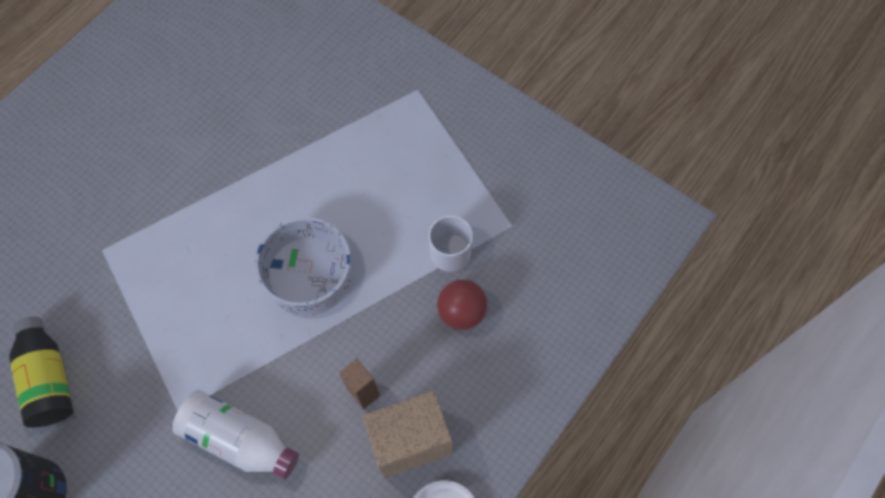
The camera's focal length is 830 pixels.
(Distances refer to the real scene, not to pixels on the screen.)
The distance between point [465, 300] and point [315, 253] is 20 cm.
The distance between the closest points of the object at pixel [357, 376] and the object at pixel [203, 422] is 8 cm.
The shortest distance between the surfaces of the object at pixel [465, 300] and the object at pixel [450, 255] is 2 cm.
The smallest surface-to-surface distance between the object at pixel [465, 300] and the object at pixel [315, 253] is 10 cm.
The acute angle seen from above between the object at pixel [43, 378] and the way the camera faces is 21°.
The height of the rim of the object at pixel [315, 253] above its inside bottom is 4 cm.
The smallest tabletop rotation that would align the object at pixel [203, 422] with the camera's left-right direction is 26°.
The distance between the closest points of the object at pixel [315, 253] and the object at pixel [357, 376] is 9 cm.
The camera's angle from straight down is 23°.
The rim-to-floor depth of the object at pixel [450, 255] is 5 cm.
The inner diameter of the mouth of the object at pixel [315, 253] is 10 cm.
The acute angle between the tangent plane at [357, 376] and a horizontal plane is 0°.
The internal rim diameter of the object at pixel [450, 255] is 5 cm.
